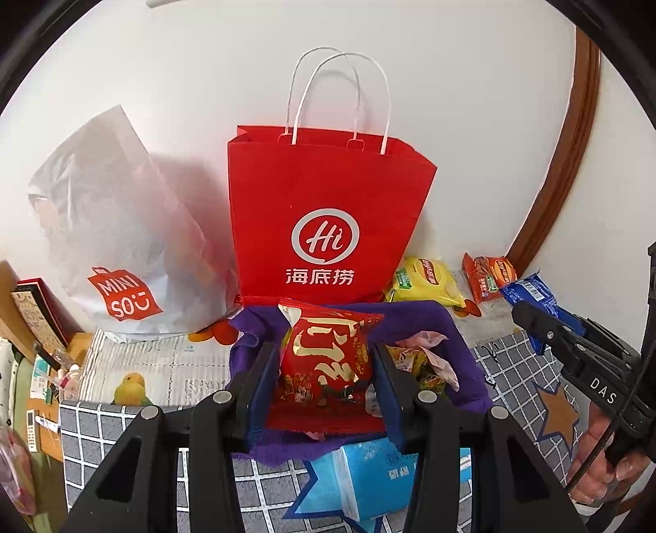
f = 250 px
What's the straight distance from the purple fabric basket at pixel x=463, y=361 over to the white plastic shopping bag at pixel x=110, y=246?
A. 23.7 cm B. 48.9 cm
B
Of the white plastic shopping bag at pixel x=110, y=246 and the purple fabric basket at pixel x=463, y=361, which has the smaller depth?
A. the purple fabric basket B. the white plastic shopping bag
B
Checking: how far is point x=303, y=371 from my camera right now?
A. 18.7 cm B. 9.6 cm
B
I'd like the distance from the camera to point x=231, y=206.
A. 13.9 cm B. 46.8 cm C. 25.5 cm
C
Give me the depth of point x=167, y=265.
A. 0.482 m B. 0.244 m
B
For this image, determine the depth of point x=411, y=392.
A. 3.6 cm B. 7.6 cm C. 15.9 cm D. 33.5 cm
B
